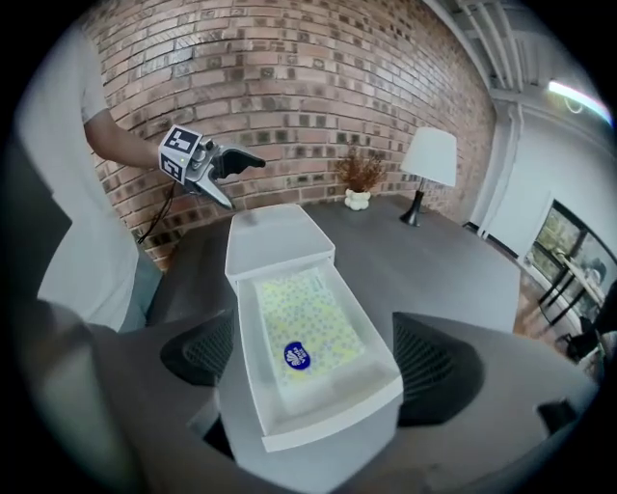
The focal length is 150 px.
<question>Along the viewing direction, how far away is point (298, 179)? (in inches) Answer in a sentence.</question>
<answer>I'd say 23.2 in.</answer>
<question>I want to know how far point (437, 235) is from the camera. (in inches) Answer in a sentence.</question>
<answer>It's roughly 18.4 in from the lens.</answer>
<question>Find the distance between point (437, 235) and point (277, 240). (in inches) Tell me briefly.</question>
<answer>About 23.5 in.</answer>
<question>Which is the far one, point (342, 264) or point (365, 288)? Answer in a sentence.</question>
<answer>Point (342, 264) lies farther out.</answer>
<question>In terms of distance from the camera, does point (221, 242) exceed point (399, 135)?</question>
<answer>nope</answer>
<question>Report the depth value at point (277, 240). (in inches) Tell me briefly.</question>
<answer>Maybe 11.5 in.</answer>
